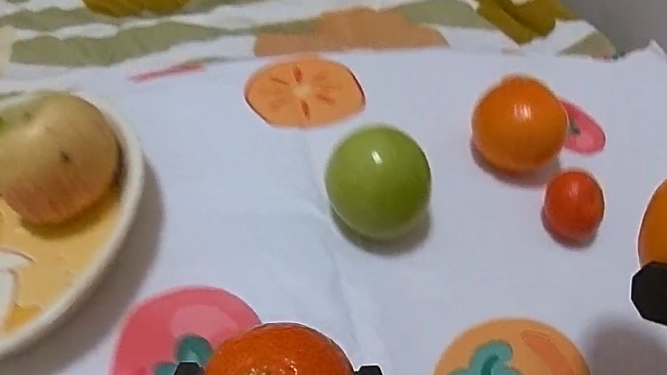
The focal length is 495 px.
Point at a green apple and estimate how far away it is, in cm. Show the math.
Position in the image: (376, 181)
Opposite edges: (365, 127), (394, 244)
Span in pixels = √((394 - 365)² + (244 - 127)²) = 121 px
Physical span ≈ 5.9 cm
Depth = focal length × physical span / span in pixels = 495 × 5.9 / 121 = 24.1 cm
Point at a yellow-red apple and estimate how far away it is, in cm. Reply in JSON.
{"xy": [56, 158], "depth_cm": 22.5}
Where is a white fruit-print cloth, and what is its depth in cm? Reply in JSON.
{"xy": [267, 220], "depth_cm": 26.4}
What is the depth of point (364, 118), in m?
0.311
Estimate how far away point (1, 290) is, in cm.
23.9
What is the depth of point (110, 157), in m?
0.252
